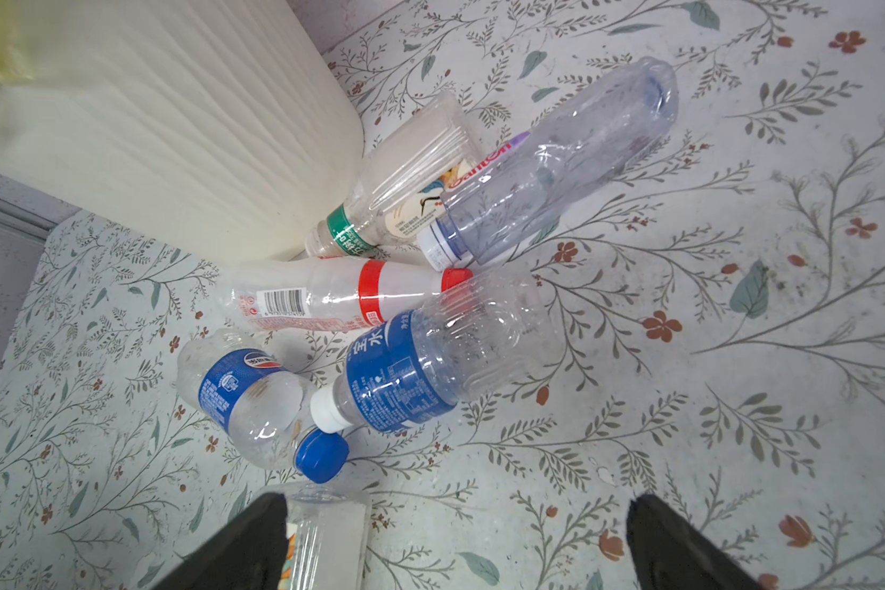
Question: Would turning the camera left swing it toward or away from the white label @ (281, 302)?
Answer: Toward

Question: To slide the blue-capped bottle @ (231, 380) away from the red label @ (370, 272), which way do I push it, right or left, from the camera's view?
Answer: Left

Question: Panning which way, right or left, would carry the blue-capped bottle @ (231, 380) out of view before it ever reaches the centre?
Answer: Right

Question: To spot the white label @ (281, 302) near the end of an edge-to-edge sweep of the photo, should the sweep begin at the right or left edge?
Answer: Right

